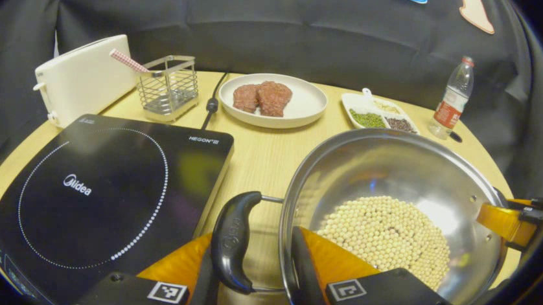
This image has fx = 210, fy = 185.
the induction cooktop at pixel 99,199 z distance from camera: 13.9 centimeters
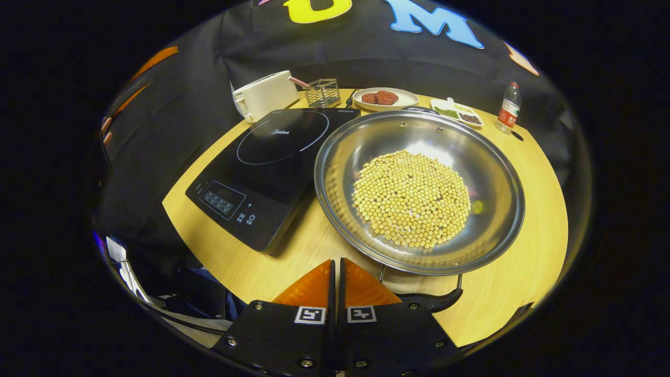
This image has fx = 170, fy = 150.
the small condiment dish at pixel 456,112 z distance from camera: 35.7 centimeters
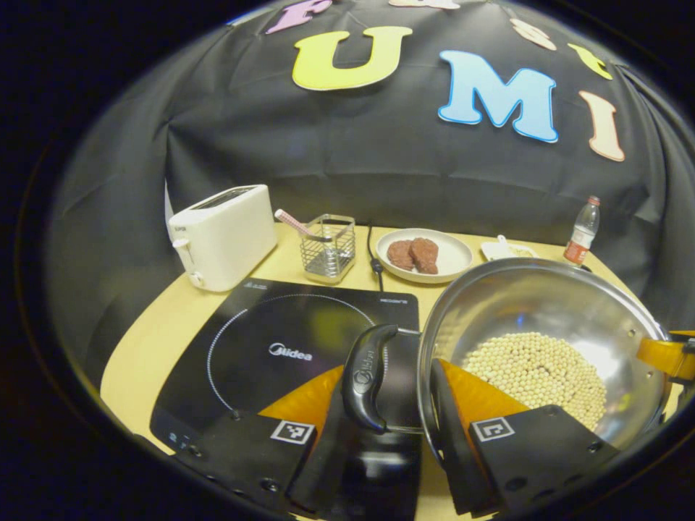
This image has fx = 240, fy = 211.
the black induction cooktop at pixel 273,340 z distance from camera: 25.4 centimeters
